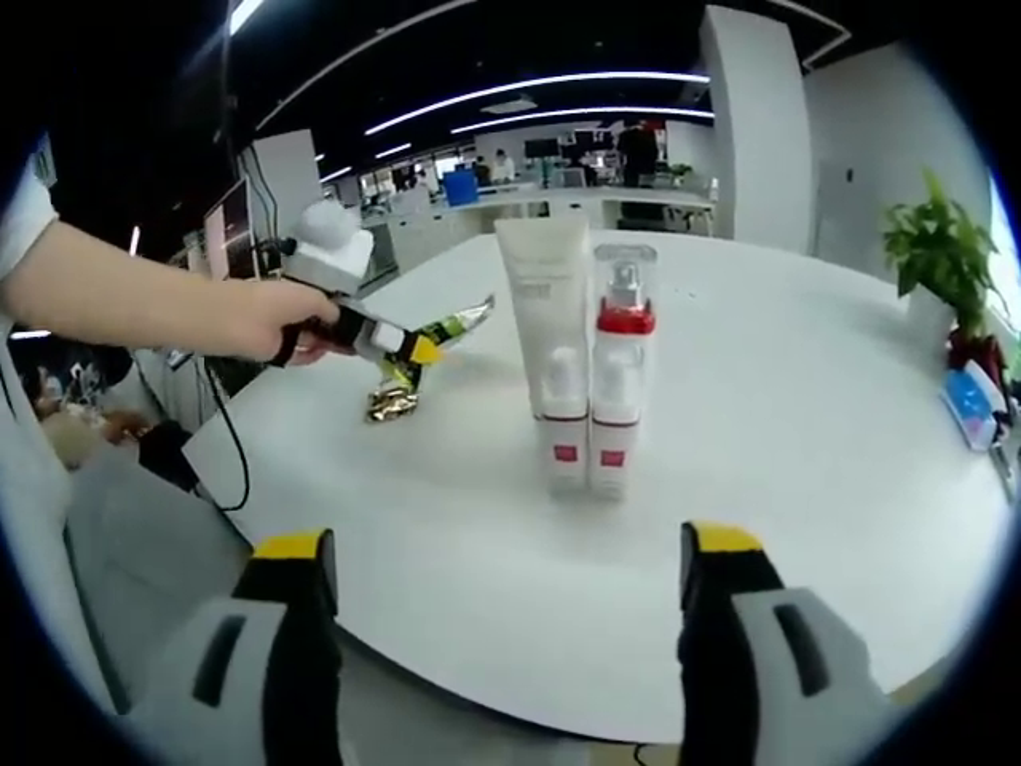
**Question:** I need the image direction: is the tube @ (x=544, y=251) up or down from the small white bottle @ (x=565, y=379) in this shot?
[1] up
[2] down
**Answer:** 1

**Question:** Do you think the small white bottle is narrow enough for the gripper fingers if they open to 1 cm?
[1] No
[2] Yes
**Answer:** 1

